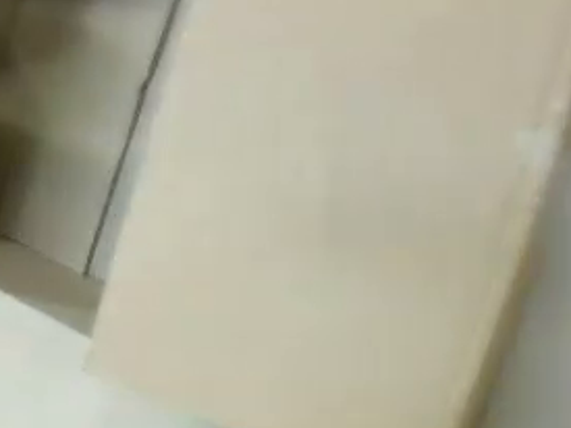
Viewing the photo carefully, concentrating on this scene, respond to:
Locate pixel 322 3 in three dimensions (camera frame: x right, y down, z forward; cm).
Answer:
(1.2, -6.8, 23.6)

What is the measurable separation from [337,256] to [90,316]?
0.14 meters

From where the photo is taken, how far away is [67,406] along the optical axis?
0.29m

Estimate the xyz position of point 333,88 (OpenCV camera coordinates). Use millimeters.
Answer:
(15, -40, 236)

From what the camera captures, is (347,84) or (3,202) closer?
(347,84)

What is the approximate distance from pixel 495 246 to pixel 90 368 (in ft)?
0.46

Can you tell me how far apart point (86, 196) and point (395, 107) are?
0.797 ft

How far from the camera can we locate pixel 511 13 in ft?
0.75

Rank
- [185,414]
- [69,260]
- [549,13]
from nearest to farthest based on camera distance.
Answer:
[549,13] < [185,414] < [69,260]

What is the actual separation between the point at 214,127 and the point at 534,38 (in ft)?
0.35

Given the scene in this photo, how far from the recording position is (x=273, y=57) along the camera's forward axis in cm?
23.8

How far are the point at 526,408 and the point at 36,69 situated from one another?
1.132 feet

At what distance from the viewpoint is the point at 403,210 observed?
0.763 feet

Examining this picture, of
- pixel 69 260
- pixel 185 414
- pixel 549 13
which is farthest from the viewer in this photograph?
pixel 69 260

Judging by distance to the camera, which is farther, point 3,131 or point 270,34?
point 3,131

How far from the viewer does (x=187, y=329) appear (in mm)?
241

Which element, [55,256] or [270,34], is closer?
[270,34]

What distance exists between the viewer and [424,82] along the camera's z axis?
232 millimetres

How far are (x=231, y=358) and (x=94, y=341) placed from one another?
0.05m

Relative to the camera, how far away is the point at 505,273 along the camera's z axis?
0.750 ft

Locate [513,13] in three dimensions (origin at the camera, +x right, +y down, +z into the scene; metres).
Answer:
(0.072, -0.066, 0.229)

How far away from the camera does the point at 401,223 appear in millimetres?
233

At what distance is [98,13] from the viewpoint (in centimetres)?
43.2
